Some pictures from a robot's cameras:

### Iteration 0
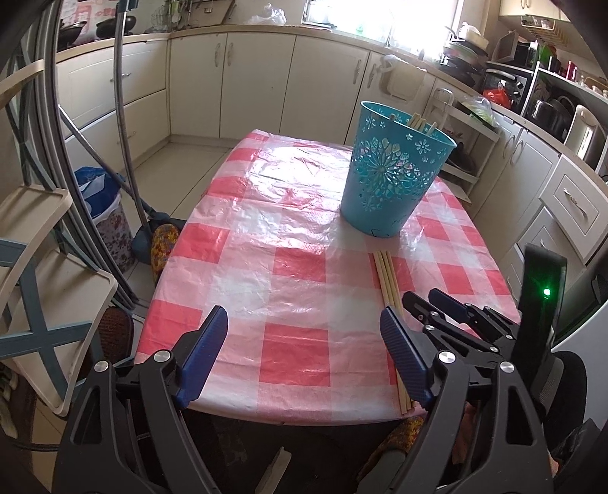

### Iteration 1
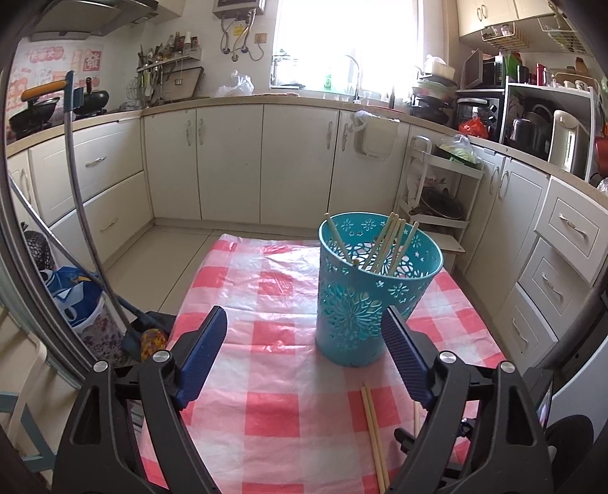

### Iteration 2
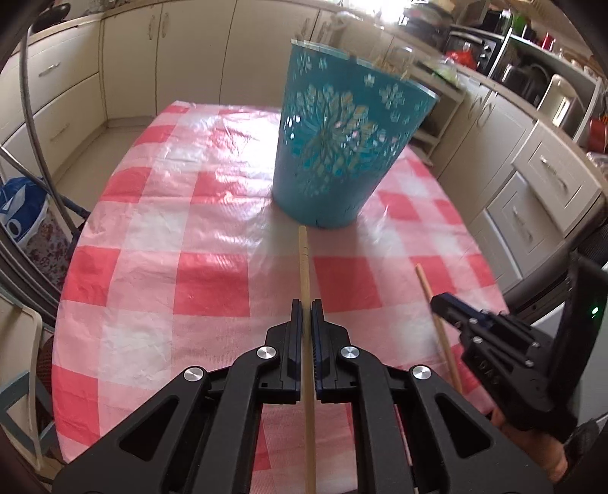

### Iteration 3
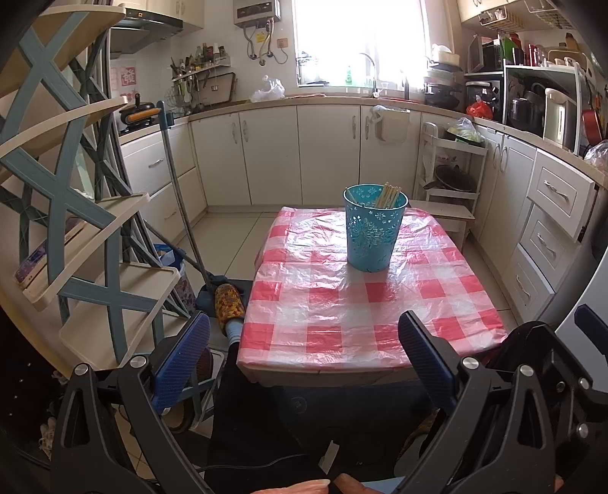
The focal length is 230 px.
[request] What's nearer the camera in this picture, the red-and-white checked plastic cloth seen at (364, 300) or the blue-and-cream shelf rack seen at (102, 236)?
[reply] the blue-and-cream shelf rack
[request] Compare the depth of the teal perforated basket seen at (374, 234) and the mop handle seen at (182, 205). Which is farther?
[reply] the mop handle
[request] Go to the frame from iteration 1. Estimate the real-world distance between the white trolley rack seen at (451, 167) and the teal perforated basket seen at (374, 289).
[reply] 38.1 in
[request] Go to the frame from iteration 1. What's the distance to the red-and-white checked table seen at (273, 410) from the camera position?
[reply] 8.1 in
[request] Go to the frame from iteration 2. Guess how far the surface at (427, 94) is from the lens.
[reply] 4.6 in
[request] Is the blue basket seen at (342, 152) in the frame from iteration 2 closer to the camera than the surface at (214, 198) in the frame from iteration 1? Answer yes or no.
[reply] yes
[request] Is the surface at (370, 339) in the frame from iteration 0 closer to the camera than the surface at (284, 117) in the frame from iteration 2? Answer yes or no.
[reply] no
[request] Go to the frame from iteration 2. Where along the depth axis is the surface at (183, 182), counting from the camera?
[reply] 8.7 in
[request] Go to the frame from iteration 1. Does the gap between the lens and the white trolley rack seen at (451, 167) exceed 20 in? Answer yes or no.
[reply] yes
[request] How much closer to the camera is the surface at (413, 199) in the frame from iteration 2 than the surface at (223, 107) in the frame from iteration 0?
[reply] 31.6 in
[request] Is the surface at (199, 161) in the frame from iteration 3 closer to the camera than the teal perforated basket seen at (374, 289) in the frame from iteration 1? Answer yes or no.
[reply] no
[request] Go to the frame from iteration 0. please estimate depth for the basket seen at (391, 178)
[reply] 9.6 in
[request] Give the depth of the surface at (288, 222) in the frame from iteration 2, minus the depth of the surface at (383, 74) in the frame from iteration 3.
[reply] -46.9 in
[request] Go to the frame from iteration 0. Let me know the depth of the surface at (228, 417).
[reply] 5.3 in
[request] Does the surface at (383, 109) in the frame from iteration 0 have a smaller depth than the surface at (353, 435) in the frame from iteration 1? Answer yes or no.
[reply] no
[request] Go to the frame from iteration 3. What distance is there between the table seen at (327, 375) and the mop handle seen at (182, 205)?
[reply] 23.2 in
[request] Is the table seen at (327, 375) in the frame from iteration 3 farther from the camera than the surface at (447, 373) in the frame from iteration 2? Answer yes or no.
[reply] yes
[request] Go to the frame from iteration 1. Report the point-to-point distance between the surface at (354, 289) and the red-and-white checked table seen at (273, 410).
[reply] 6.3 in
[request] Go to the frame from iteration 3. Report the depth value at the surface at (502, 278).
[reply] 34.1 in
